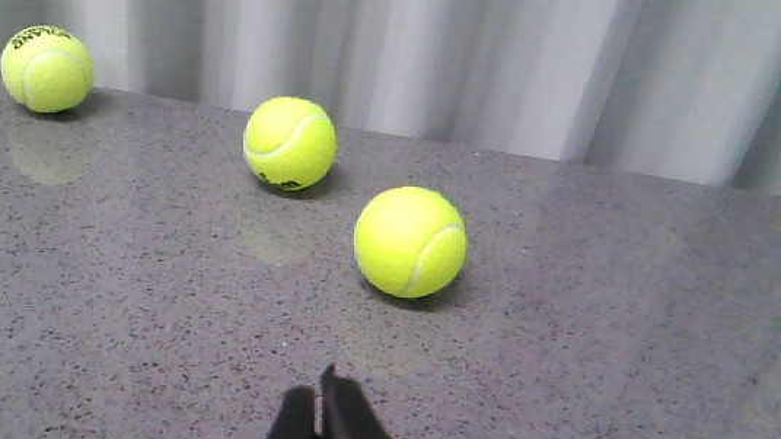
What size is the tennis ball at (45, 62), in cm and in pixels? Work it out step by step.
Real size: about 6.4 cm
Edge pixels: (45, 26), (45, 111)
Size in the image = 111 - 26 = 85 px
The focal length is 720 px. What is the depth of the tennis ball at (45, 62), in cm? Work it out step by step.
Distance = focal length * real size / size in the image = 720 * 6.4 / 85 = 54.2 cm
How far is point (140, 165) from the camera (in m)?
0.532
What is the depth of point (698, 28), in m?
0.605
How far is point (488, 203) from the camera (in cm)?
56.0
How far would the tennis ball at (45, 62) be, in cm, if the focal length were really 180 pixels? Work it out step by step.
Distance = focal length * real size / size in the image = 180 * 6.4 / 85 = 13.6 cm
